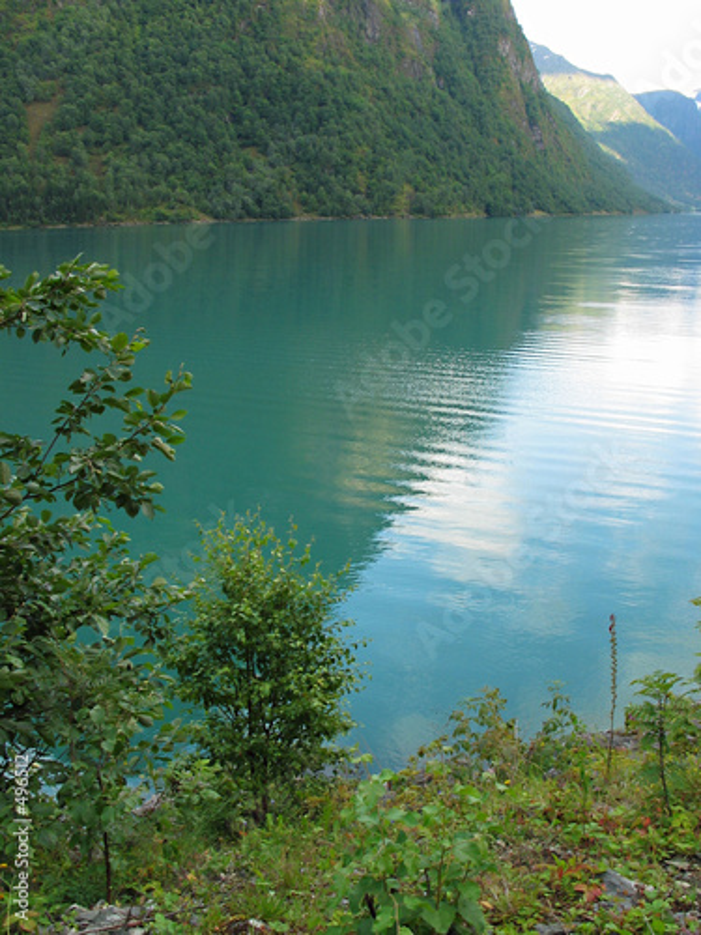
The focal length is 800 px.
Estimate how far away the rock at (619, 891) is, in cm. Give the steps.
Edges: (600, 878), (638, 899)
Real size ≈ 25.3 cm
Size in pixels = √((638 - 600)² + (899 - 878)²) = 43 px
Distance = focal length · real size / size in pixels = 800 · 25.3 / 43 = 470.7 cm
